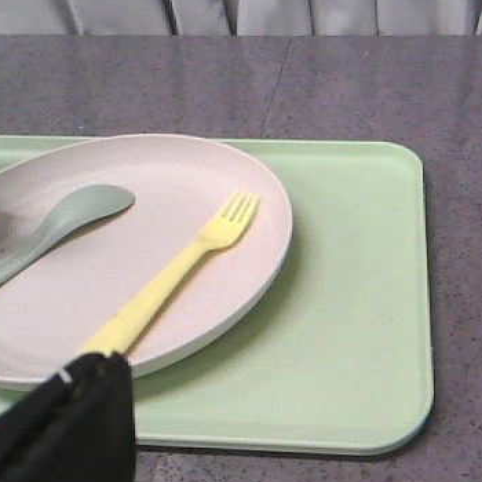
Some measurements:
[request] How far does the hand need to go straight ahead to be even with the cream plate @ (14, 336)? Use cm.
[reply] about 22.9 centimeters
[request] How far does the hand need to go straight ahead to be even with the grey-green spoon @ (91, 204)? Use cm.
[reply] about 32.2 centimeters
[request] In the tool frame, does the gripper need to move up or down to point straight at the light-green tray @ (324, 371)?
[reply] down
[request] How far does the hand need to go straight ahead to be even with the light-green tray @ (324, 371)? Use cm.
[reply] about 20.4 centimeters
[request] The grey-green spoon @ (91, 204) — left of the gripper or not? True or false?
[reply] true
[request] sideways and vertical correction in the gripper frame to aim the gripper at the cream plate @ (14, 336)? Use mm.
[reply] left: 180 millimeters, down: 127 millimeters
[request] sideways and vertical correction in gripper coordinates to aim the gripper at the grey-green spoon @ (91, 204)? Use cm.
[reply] left: 16.5 centimeters, down: 8.3 centimeters
